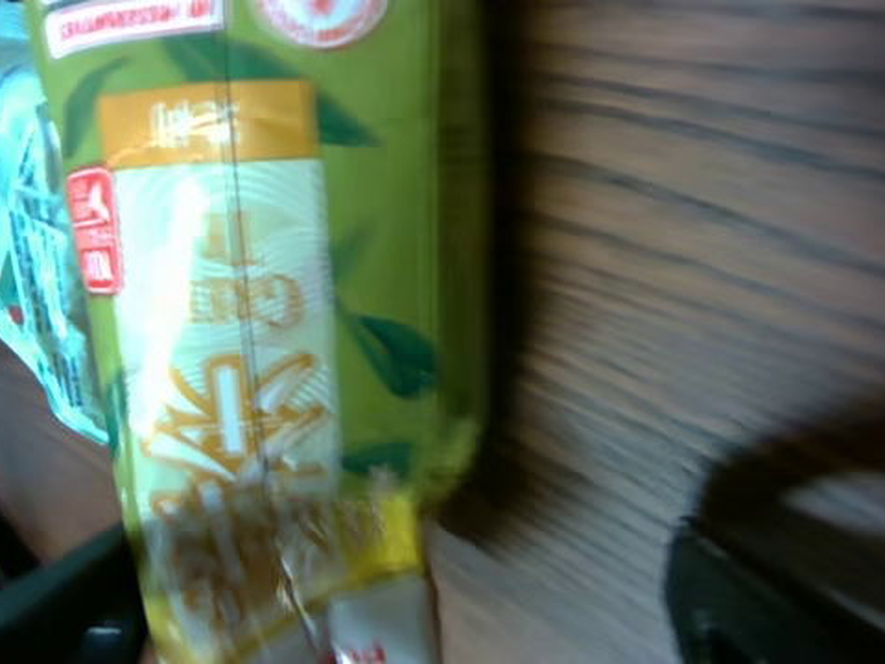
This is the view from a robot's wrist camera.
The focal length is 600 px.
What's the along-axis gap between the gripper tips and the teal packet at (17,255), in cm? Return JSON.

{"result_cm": 9.0}

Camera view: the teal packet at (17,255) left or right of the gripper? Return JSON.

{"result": "left"}

